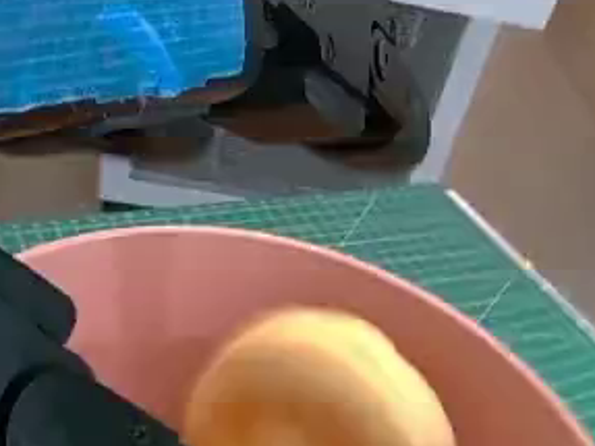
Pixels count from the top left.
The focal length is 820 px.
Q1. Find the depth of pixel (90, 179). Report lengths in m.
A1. around 1.69 metres

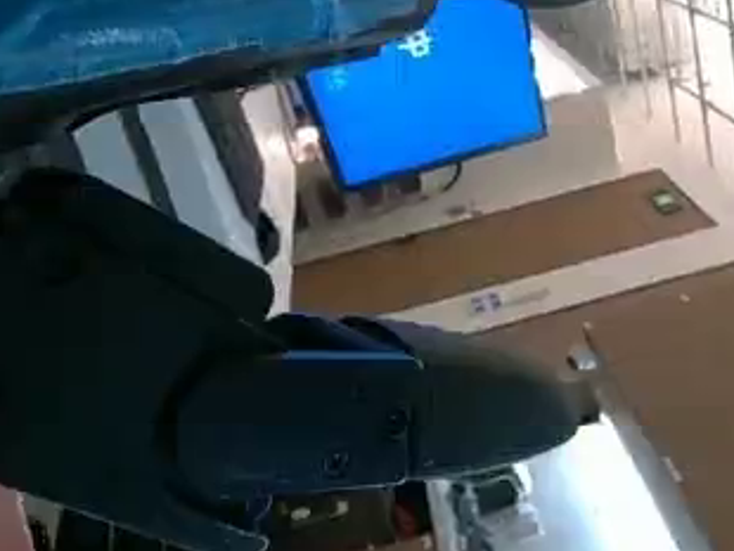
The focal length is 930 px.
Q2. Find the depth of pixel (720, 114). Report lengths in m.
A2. around 4.62 metres

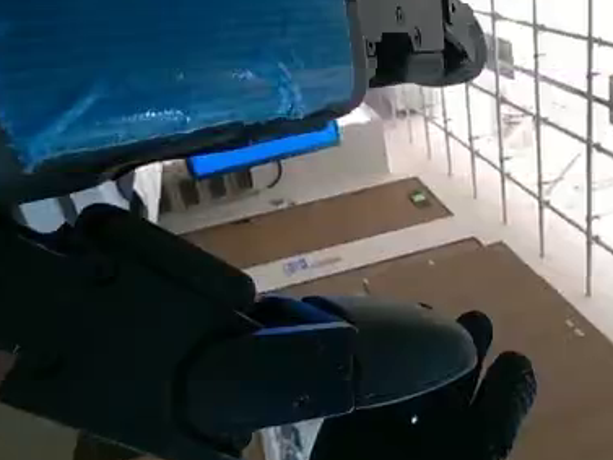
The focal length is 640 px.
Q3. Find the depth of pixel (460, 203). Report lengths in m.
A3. around 4.56 metres

